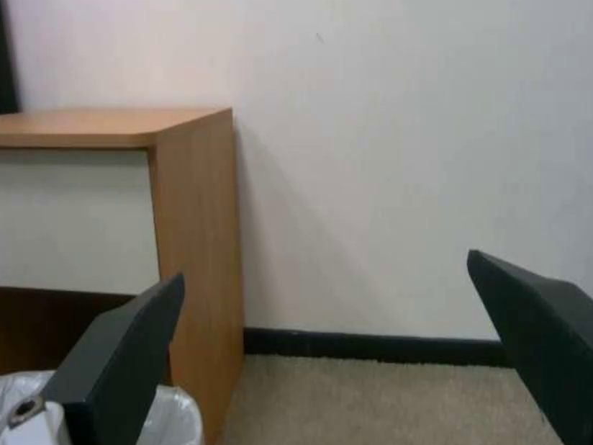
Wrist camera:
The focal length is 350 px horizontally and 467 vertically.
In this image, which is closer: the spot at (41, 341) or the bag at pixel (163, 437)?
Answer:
bag at pixel (163, 437)
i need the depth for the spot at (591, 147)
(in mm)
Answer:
660
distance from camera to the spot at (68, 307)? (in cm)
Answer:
75.8
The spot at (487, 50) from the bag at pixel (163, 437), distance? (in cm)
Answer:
70.1
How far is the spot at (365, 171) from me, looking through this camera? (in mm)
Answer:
721
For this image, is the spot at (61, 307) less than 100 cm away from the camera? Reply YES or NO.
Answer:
YES.
